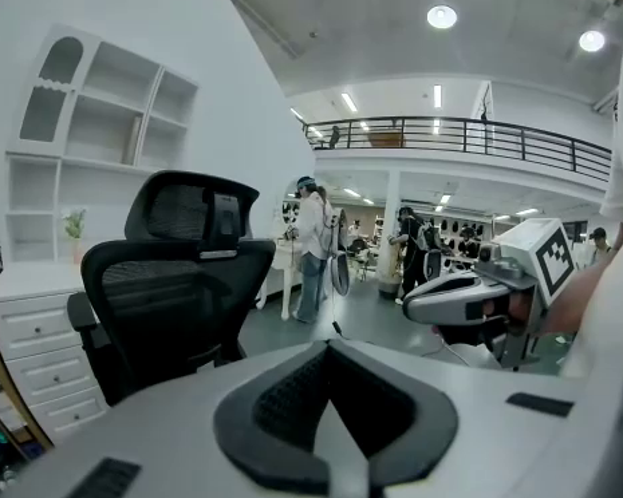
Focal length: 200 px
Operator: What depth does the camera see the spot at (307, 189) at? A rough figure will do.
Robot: about 2.1 m
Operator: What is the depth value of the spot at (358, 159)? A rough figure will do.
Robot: about 4.3 m
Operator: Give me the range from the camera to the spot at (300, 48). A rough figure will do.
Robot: about 4.3 m
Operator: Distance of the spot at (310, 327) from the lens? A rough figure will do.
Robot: about 2.1 m
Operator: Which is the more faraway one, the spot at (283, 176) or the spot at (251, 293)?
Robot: the spot at (283, 176)
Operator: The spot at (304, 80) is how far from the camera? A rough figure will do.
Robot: about 5.0 m
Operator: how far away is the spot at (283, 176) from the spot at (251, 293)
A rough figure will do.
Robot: about 1.9 m
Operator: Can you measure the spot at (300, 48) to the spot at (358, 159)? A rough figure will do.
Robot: about 4.0 m
